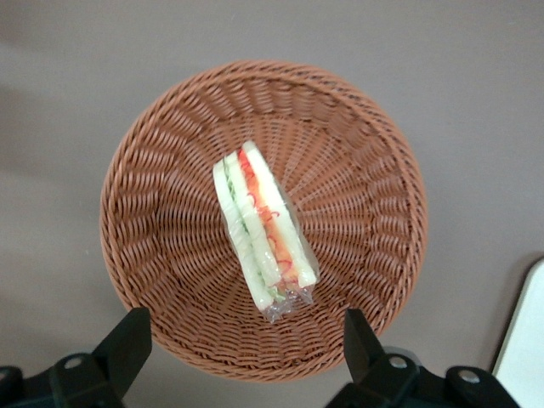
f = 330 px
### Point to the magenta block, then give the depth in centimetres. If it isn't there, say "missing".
missing

### What depth would a depth sensor at the camera report for point (275,327) in centimetres? Reply in plain English.
Its depth is about 34.5 cm.

### Does this frame include the round reddish-brown wicker basket?
Yes.

### How far back from the lens is the sandwich in centimetres? Reply in plain English. If it isn't there, say "missing".
24.6 cm, roughly.

